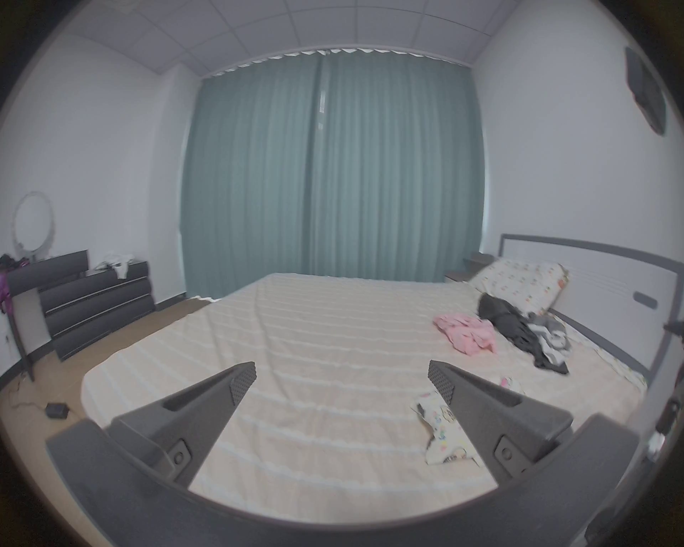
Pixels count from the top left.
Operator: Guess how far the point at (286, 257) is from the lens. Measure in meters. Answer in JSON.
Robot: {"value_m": 1.718}
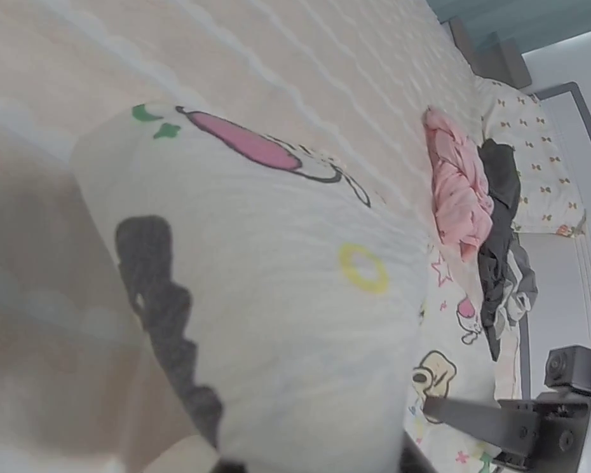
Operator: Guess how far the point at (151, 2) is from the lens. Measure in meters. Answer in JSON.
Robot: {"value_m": 0.195}
